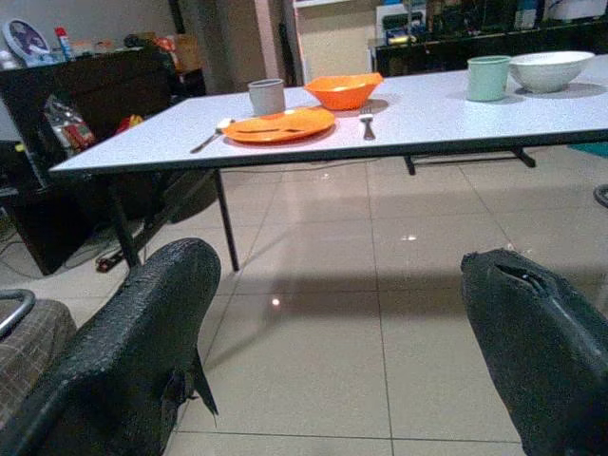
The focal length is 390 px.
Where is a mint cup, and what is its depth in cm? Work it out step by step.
Pixel: (488, 71)
Edges: (468, 77), (506, 78)
Apparent size = √((506 − 468)² + (78 − 77)²) = 38 px
Physical size ≈ 7.4 cm
Distance from the camera = focal length × physical size / apparent size = 390 × 7.4 / 38 = 75.9 cm
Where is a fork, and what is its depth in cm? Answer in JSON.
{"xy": [366, 116], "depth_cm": 78.6}
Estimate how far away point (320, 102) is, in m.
0.887
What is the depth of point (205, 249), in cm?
9.7
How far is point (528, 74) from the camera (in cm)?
78.5
